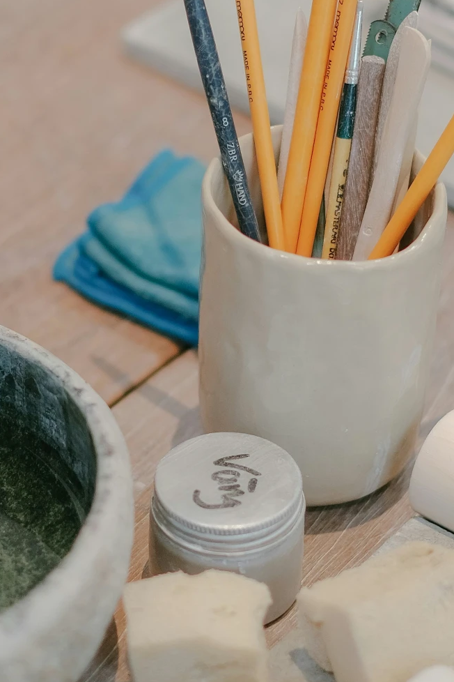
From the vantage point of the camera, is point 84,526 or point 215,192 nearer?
point 84,526

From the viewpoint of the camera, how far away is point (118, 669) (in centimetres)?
56

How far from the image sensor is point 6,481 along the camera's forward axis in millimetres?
555

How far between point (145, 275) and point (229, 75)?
7.6 inches

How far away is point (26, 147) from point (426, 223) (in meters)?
0.34

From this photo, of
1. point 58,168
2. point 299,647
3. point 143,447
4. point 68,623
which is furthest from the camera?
point 58,168

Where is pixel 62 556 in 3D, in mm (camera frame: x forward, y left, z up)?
(530, 57, -74)

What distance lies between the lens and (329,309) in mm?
565

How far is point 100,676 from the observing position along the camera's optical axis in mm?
562

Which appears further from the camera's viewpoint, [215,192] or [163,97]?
[163,97]

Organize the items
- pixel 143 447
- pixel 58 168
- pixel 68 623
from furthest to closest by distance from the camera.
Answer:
pixel 58 168, pixel 143 447, pixel 68 623

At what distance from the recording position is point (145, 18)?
3.09 feet

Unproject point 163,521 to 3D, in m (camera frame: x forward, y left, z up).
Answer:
(0.55, 0.02, -0.06)

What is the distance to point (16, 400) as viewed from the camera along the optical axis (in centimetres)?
56

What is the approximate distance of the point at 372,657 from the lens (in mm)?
517

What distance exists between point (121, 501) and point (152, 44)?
1.58 ft

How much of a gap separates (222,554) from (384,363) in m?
0.10

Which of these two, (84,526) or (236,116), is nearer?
(84,526)

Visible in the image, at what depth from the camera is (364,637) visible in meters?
0.52

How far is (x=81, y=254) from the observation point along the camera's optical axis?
0.76 metres

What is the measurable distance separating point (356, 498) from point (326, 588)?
10 centimetres

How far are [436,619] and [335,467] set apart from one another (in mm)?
103

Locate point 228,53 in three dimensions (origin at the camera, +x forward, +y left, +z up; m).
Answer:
(0.89, 0.00, 0.17)
